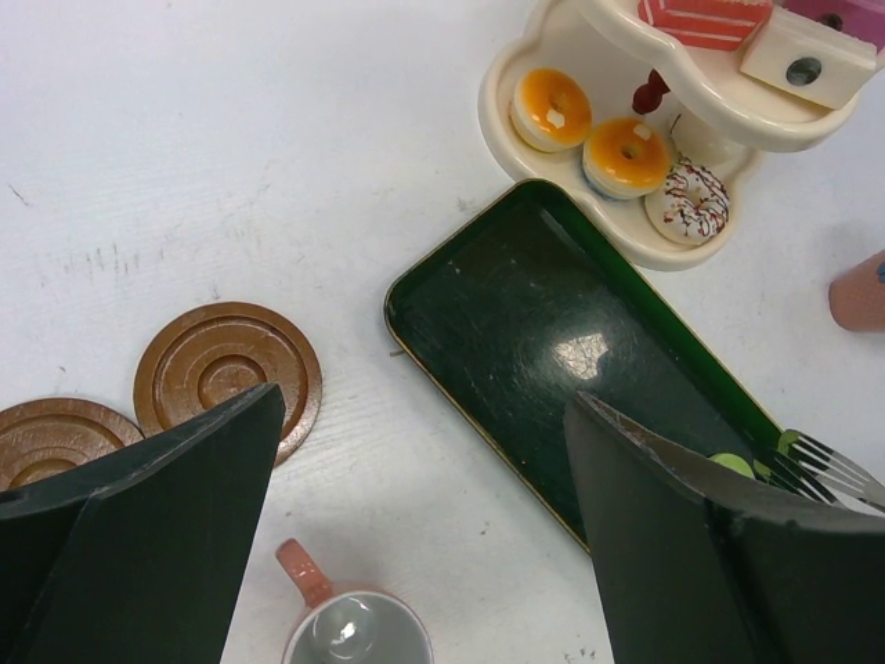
Prompt: gripper right or left of the white sprinkled donut?
Response: left

Prompt: To place the white sprinkled donut at the dark green tray at x=523, y=311, which direction across the image would it travel, left or right?
Response: left

Prompt: For moving the dark green tray at x=523, y=311 to the white sprinkled donut, state the direction in the image: up or down.
Response: up

